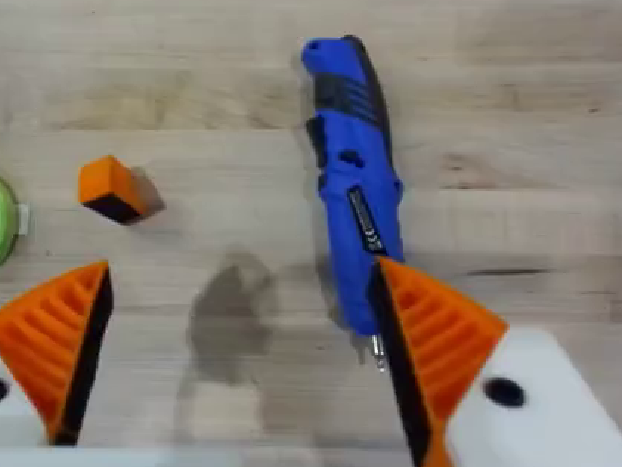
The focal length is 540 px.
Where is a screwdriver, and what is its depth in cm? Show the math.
Location: (352, 175)
Endpoints: (319, 191), (397, 177)
Apparent span = sqrt((397 - 319)^2 + (191 - 177)^2) = 79 px
Physical span: about 5.2 cm
Depth = focal length * physical span / apparent span = 540 * 5.2 / 79 = 35.5 cm
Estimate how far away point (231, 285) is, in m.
0.389
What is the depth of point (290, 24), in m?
0.407
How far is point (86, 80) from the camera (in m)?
0.413
